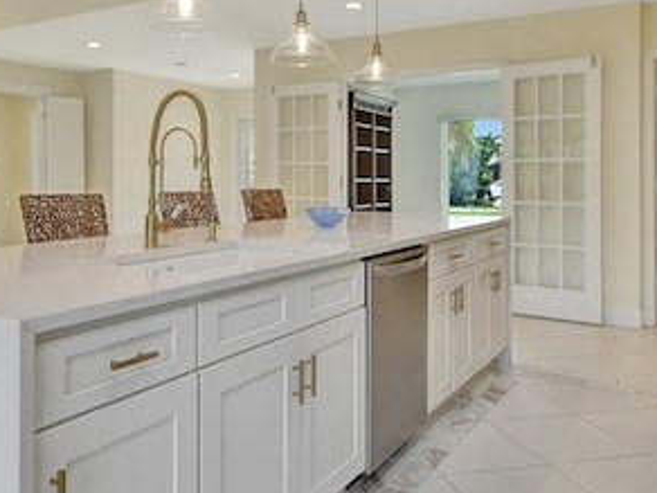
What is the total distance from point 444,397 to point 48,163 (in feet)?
19.0

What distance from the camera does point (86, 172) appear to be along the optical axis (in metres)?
7.70

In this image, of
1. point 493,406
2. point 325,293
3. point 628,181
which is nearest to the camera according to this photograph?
point 325,293

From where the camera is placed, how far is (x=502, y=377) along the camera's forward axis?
12.4 feet

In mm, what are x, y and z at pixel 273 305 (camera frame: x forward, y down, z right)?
(1789, 150, -151)

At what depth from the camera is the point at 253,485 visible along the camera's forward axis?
1.72 metres

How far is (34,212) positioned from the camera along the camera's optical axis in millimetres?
2554

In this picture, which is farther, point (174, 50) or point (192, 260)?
point (174, 50)

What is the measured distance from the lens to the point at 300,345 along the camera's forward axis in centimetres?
190

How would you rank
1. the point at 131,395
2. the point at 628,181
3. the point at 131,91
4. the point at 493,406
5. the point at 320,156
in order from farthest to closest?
the point at 131,91
the point at 320,156
the point at 628,181
the point at 493,406
the point at 131,395

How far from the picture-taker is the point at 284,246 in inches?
91.0

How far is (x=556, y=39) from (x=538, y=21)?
21 cm

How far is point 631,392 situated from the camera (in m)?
3.54

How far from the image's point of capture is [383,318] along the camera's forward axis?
2.38 m

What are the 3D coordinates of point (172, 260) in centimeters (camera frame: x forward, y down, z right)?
(217, 4, -52)

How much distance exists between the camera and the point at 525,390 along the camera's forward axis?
11.7 feet

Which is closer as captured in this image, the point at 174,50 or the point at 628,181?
the point at 628,181

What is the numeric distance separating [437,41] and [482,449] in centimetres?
371

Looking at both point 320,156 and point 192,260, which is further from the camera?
point 320,156

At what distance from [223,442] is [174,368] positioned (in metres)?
0.27

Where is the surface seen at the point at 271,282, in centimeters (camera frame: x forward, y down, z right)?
(179, 9, -16)

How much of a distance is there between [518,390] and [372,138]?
3790mm

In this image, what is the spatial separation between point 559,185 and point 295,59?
107 inches
